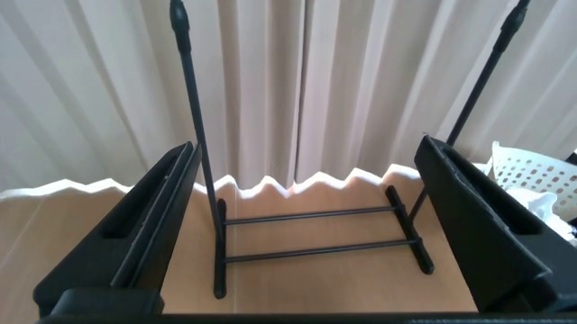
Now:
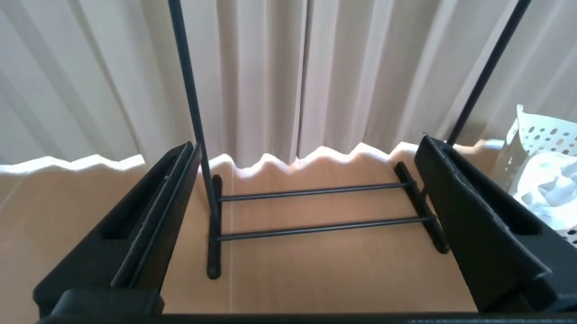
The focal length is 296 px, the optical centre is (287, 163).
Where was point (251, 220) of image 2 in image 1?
[253, 244]
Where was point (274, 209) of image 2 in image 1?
[274, 232]
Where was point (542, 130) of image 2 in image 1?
[518, 160]
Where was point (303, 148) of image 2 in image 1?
[300, 171]
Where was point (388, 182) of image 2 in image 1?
[379, 205]
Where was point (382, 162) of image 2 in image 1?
[375, 186]
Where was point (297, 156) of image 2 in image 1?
[295, 180]
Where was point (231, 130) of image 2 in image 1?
[234, 159]
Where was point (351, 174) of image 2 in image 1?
[345, 198]
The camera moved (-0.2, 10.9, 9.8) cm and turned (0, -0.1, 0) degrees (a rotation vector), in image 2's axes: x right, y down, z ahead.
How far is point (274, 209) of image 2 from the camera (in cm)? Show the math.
Match in image 1: (274, 232)
Lens distortion: small
Without the rotation = (274, 232) rotated by (0, 0.1, 0) degrees = (275, 232)
Disparity in y = 232 - 209 = 23 px
Pixels from centre = 232 - 163 = 69 px
Depth = (focal length * move down - pixels from centre * move ahead) / disparity = (296 * 10.9 - 69 * 9.8) / 23 = (3226.4 - 676.2) / 23 = 2550.2 / 23 = 110.9 cm
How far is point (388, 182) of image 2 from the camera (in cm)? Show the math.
Match in image 1: (379, 205)
Lens distortion: small
Without the rotation = (379, 205) rotated by (0, 0.1, 0) degrees = (380, 205)
Disparity in y = 205 - 182 = 23 px
Pixels from centre = 205 - 163 = 42 px
Depth = (focal length * move down - pixels from centre * move ahead) / disparity = (296 * 10.9 - 42 * 9.8) / 23 = (3226.4 - 411.6) / 23 = 2814.8 / 23 = 122.4 cm
